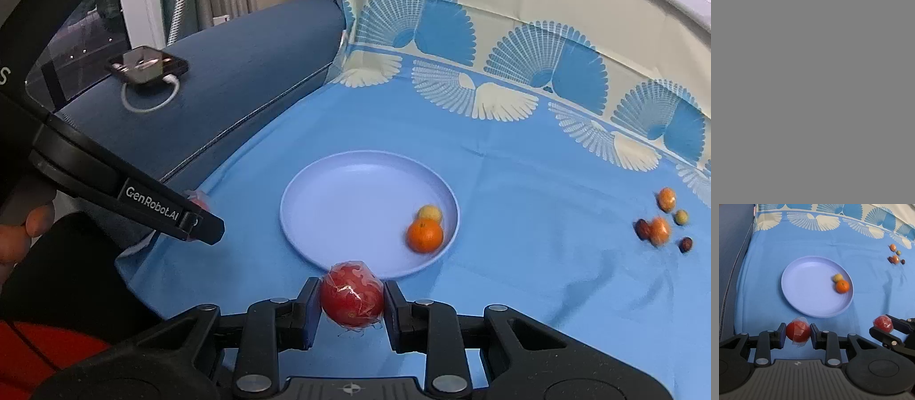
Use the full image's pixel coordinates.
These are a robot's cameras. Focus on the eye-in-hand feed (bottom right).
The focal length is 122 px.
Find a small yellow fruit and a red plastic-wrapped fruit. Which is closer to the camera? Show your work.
Small yellow fruit: at (838, 277), depth ≈ 33.6 cm
Red plastic-wrapped fruit: at (798, 331), depth ≈ 12.9 cm
Depths: 12.9 < 33.6
Answer: red plastic-wrapped fruit
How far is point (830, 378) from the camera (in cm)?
4.7
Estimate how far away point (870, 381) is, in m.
0.038
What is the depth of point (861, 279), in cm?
36.4
